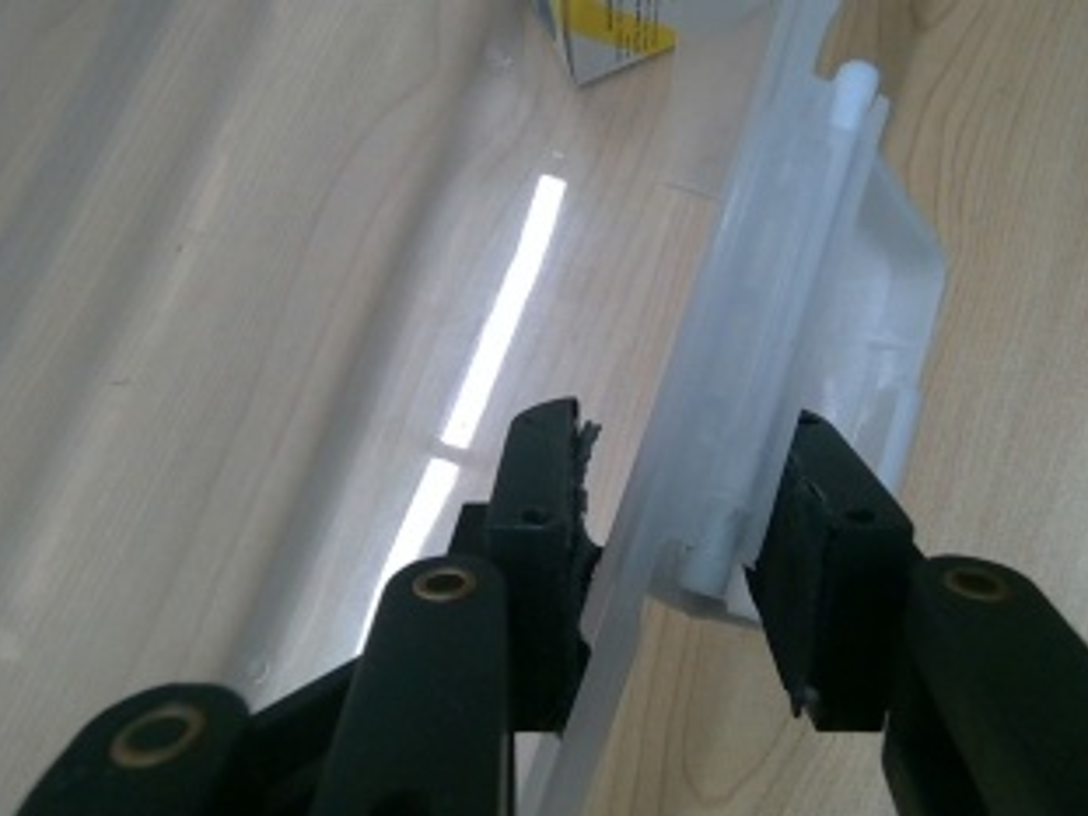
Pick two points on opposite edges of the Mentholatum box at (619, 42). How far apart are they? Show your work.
Actual size ≈ 3.0 cm
Endpoints: (557, 42), (673, 42)
Size in the image = 673 − 557 = 116 px
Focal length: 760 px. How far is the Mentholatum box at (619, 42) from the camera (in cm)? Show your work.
Distance = focal length × actual size / size in the image = 760 × 3.0 / 116 = 19.7 cm
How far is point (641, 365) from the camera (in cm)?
18.3
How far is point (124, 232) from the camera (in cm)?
19.5
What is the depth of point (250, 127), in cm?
19.8
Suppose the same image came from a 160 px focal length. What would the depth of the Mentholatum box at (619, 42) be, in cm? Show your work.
Distance = focal length × actual size / size in the image = 160 × 3.0 / 116 = 4.1 cm
